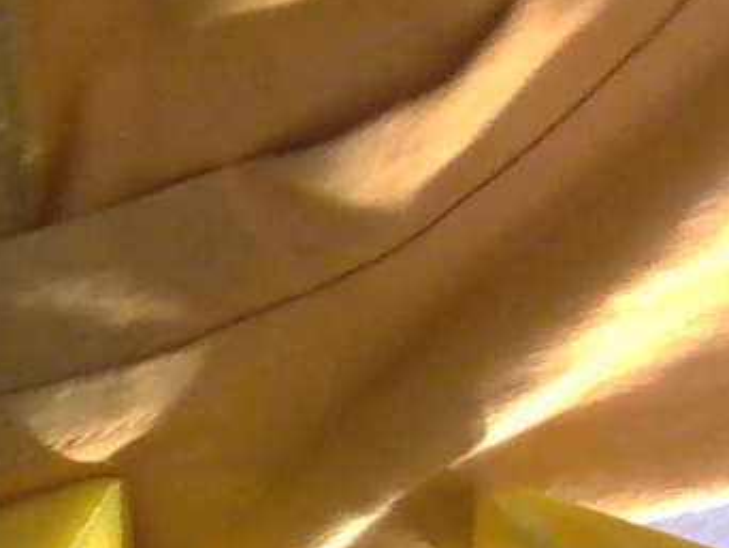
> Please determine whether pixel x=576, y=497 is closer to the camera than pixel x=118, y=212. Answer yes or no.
no
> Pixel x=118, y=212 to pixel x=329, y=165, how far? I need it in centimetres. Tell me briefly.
roughly 2.4 centimeters
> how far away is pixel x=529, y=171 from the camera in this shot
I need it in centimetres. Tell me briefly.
Close to 10.4 centimeters.
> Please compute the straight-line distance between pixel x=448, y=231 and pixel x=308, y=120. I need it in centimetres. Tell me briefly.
Best guess: 2.2 centimeters.
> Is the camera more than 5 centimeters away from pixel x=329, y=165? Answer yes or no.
yes
